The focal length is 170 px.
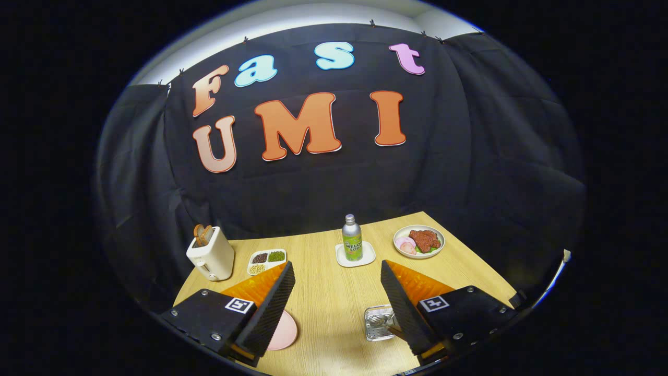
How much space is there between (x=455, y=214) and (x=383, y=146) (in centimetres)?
67.5

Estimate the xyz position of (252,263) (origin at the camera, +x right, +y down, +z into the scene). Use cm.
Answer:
(-31.8, 29.6, 53.8)

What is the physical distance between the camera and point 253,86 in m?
0.57

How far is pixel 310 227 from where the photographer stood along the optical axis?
86.3cm

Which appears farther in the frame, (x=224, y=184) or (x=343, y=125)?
(x=224, y=184)

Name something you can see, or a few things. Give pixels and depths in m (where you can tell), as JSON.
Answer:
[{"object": "wire cutlery holder", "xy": [377, 324]}, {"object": "pink plate", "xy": [286, 332]}, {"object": "white toaster", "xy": [211, 254], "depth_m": 0.414}, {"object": "green-labelled bottle", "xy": [351, 237], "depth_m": 0.491}, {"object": "wooden table", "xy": [329, 303], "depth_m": 0.377}]

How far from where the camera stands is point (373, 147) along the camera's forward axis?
2.403 feet

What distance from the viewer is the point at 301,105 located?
0.63m

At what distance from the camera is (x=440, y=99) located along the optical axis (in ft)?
2.09

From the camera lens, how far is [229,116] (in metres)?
0.61

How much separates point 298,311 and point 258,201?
62.5 cm

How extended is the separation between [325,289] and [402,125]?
2.673ft

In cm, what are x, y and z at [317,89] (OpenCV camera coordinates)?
(-9.0, -53.3, 60.8)

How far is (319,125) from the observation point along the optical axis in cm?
67.6

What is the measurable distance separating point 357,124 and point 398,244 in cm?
58.6

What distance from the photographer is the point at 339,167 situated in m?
0.76

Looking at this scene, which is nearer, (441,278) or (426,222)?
(441,278)

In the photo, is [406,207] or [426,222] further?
[406,207]
